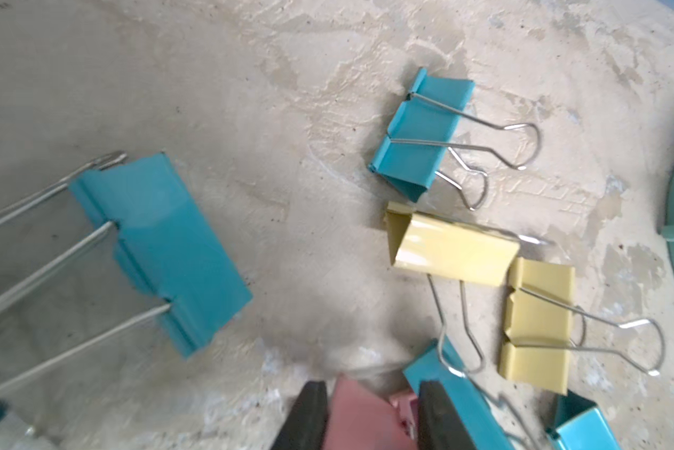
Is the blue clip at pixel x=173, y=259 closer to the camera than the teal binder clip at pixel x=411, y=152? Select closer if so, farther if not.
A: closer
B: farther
A: closer
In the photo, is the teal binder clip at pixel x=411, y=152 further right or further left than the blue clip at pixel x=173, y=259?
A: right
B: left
A: right
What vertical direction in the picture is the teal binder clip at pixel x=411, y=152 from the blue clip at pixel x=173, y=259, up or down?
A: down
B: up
B: up
